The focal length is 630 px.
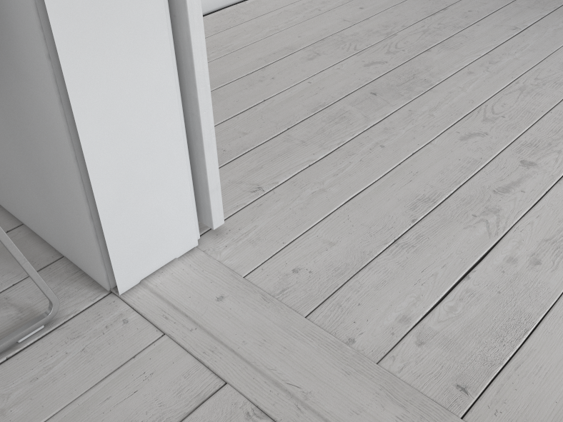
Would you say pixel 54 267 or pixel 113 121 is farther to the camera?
pixel 54 267

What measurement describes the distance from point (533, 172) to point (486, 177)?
12 cm

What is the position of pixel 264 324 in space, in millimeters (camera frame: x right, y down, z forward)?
(-32, 218, 1217)

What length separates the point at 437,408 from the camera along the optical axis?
106cm

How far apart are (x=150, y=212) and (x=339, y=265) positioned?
411mm

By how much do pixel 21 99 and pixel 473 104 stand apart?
1.30 m

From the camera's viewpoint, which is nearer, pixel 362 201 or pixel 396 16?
pixel 362 201

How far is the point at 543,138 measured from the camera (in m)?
1.74

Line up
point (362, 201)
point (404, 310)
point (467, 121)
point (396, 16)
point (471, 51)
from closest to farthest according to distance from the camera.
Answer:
1. point (404, 310)
2. point (362, 201)
3. point (467, 121)
4. point (471, 51)
5. point (396, 16)

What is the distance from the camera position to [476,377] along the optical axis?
1.11m

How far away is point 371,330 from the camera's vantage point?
1.21 meters

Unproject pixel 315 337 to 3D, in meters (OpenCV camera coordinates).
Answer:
(0.06, 0.24, 1.19)

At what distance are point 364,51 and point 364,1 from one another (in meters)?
0.52

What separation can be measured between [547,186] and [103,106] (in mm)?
1084

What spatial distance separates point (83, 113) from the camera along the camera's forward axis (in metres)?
1.06

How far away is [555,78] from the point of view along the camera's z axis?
80.1 inches

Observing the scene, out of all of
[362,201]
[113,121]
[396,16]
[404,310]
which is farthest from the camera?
[396,16]

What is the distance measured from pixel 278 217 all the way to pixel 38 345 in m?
0.59

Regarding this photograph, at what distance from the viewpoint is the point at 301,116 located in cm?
188

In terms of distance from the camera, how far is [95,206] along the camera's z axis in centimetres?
119

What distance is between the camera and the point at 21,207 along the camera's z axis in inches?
57.4

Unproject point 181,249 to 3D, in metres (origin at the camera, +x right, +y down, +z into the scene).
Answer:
(-0.22, 0.08, 1.38)

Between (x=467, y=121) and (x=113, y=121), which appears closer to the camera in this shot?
(x=113, y=121)
